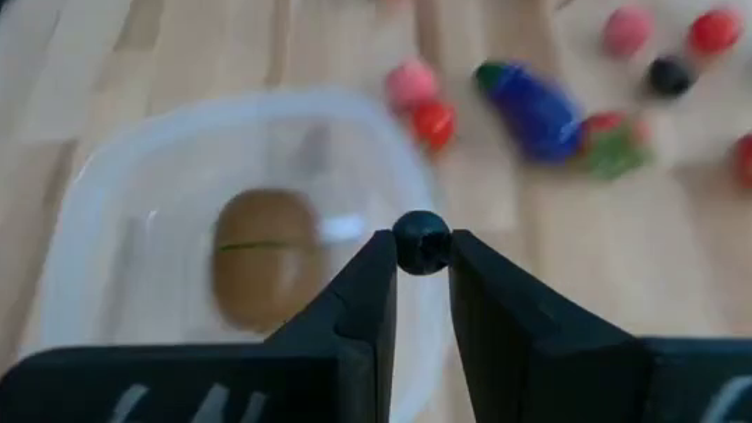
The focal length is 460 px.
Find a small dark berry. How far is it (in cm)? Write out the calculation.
Location: (420, 240)
Edge pixels: (422, 211), (422, 274)
Span in pixels = 274 - 211 = 63 px
Physical span ≈ 1.7 cm
Distance from the camera = focal length · physical span / span in pixels = 460 · 1.7 / 63 = 12.4 cm
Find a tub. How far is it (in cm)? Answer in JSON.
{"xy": [138, 200], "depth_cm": 26.6}
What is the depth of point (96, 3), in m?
0.338
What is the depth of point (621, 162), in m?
0.229
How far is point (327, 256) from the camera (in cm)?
24.1
